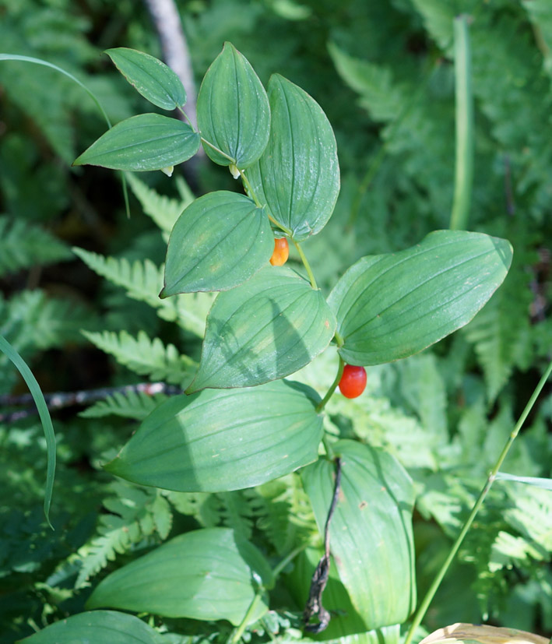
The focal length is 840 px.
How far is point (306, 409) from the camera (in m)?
0.272
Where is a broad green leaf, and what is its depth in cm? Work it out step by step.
Position in the image: (223, 439)
Opposite edges: (105, 467), (321, 419)
Size in the image = √((321 - 105)² + (467 - 419)²) = 221 px
True size ≈ 6.8 cm
Depth = focal length × true size / size in the image = 840 × 6.8 / 221 = 25.8 cm
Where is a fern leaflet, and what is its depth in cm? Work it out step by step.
Position in the image: (151, 287)
Opposite edges: (73, 248), (204, 318)
Size in the image = √((204 - 73)² + (318 - 248)²) = 149 px
True size ≈ 6.4 cm
Depth = focal length × true size / size in the image = 840 × 6.4 / 149 = 36.1 cm
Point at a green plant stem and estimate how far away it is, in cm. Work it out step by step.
Position in the image: (462, 126)
Opposite edges: (462, 15), (462, 229)
Size in the image = 229 - 15 = 214 px
True size ≈ 10.0 cm
Depth = focal length × true size / size in the image = 840 × 10.0 / 214 = 39.3 cm
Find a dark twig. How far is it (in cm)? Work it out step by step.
Position in the image: (321, 570)
Opposite edges: (312, 632), (340, 459)
Size in the image = √((340 - 312)² + (632 - 459)²) = 175 px
True size ≈ 5.9 cm
Depth = focal length × true size / size in the image = 840 × 5.9 / 175 = 28.3 cm
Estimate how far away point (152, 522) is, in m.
0.313
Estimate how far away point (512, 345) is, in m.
0.441
